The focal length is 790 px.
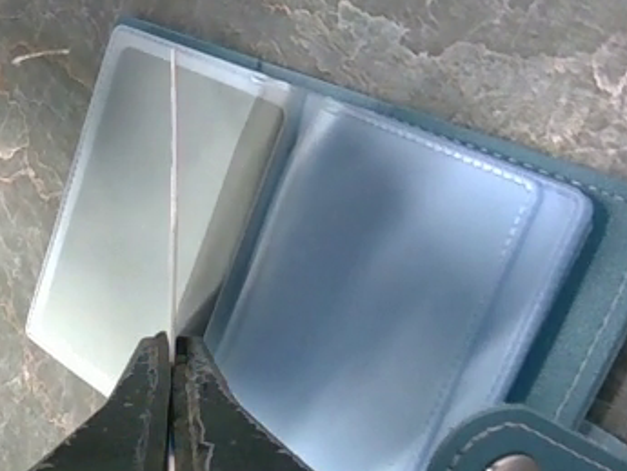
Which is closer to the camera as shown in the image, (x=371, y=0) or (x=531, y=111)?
(x=531, y=111)

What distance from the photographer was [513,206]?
150mm

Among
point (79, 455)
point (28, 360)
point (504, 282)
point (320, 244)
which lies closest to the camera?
point (79, 455)

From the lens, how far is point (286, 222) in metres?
0.18

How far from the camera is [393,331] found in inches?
6.41

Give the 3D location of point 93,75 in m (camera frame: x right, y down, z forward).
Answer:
(-0.069, -0.050, 0.242)

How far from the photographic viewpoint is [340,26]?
188 millimetres

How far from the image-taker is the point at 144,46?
20.4cm

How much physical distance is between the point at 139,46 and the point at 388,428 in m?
0.12

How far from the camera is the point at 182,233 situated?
0.639 ft

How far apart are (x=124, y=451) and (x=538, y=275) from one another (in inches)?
3.44

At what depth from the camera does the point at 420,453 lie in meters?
0.16

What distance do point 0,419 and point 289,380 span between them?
0.451 feet

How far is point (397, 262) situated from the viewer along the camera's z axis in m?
0.16

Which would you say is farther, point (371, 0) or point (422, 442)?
point (371, 0)

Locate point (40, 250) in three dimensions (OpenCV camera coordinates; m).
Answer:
(-0.092, 0.005, 0.254)

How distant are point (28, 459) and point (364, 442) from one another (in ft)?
0.46

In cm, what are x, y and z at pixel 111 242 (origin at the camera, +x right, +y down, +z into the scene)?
(-5.4, 0.2, 20.5)

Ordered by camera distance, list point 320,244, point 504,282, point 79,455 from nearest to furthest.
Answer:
1. point 79,455
2. point 504,282
3. point 320,244

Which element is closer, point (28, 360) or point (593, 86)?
point (593, 86)

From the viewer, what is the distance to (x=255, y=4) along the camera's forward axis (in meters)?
0.20

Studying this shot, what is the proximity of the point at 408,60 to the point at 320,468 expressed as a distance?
90 mm
